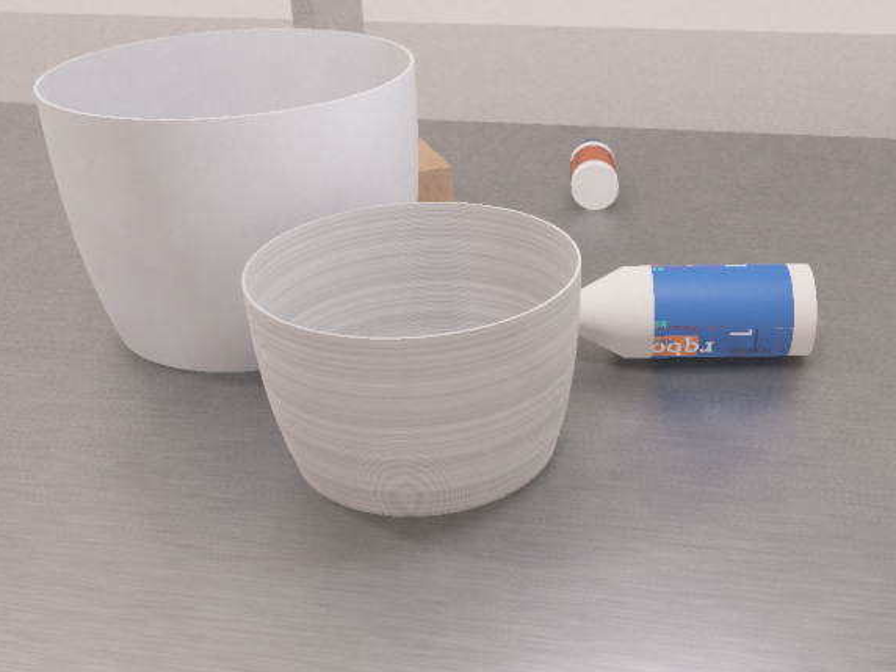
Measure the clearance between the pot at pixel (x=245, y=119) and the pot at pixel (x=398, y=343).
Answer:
2cm.
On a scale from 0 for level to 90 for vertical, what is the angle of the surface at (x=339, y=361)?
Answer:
89 deg.
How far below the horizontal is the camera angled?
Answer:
27 deg.
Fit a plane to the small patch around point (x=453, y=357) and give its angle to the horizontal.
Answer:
89 deg.
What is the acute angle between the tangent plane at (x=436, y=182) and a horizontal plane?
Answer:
90 deg.
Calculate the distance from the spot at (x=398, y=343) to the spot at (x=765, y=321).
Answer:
29cm.
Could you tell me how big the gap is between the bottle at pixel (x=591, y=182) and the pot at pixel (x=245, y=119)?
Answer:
19cm.
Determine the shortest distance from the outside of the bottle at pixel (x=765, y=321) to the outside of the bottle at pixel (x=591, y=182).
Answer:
25cm.
